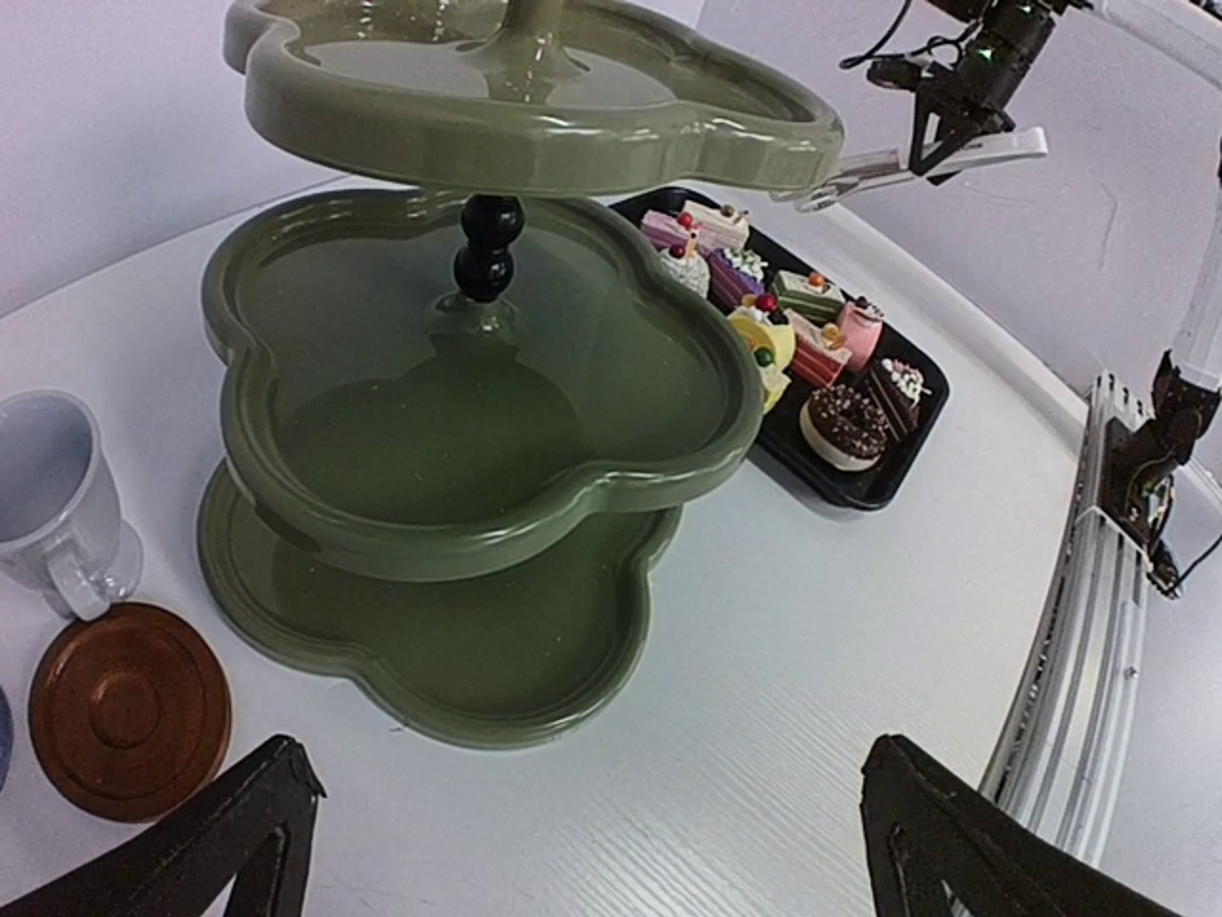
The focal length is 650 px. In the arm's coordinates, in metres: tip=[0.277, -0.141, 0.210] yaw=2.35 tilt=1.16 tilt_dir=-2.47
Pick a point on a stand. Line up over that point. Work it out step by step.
Stand: pixel (478, 411)
Going straight down, the gripper lands at: (484, 862)
Error right in the picture: about -0.026 m
Error up in the picture: about 0.141 m
Picture right, in the arm's axes = (cos(yaw), sin(yaw)) = (cos(2.35), sin(2.35)) = (-0.703, 0.711)
Picture up, in the arm's axes = (-sin(yaw), cos(yaw)) = (-0.711, -0.703)
Move = error right * picture right + error up * picture up = -0.026 * (-0.703, 0.711) + 0.141 * (-0.711, -0.703) = (-0.082, -0.118) m
Target = tip + move = (0.277, -0.141) + (-0.082, -0.118) = (0.195, -0.259) m
Distance to move = sqrt((-0.082)^2 + (-0.118)^2) = 0.144 m
Lined up before moving (within 0.02 m)? 0.144 >= 0.02, so no
